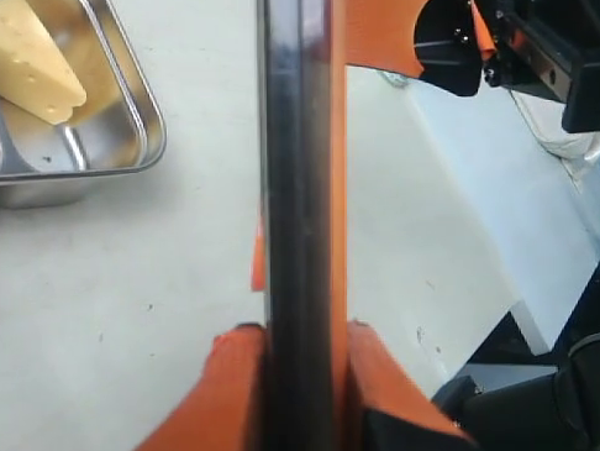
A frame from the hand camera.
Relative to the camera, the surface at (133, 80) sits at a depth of 35.3 centimetres.
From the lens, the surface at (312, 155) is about 8.5 centimetres away.
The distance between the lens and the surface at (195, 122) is 47.6 centimetres.
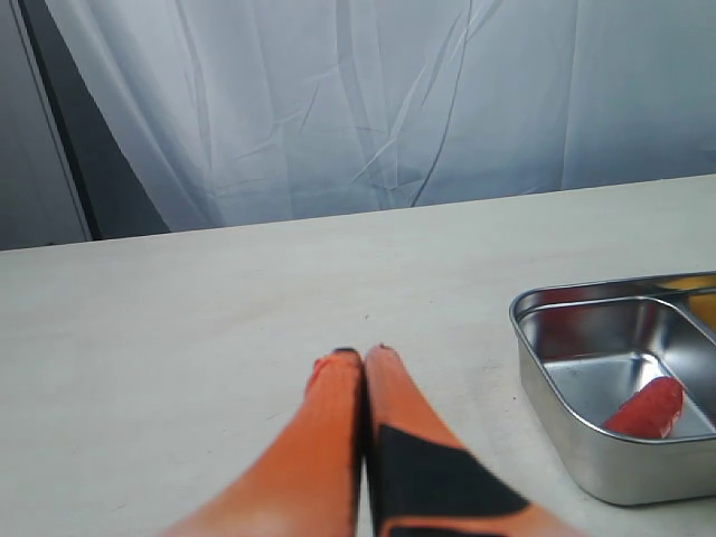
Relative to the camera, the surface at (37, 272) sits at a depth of 62.8 centimetres.
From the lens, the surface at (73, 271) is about 62.4 centimetres away.
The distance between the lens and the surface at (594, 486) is 31.9 centimetres.
